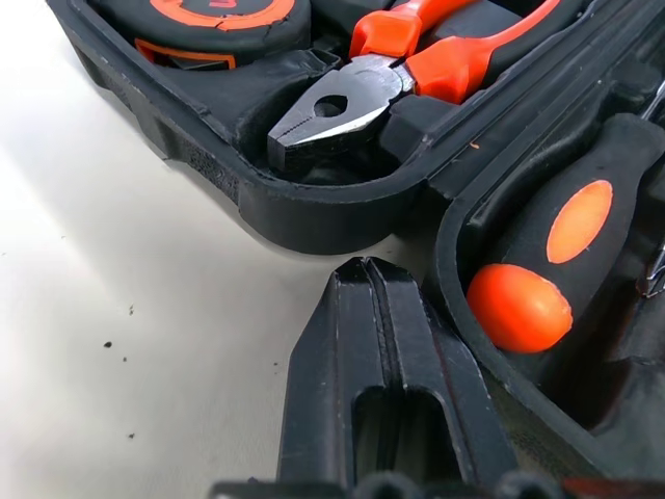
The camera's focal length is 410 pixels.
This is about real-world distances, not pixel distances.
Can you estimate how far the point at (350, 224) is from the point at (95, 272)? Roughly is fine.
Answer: 0.06 m.
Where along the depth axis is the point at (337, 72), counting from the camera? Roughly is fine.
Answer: 0.10 m.
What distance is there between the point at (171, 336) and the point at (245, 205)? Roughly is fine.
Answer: 0.03 m.
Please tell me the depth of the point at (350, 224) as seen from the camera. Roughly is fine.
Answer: 0.09 m.
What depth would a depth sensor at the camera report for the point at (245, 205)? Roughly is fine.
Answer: 0.09 m.
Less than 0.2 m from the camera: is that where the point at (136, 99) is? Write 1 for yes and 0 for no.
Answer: 1
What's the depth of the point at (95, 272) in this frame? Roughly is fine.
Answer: 0.10 m.
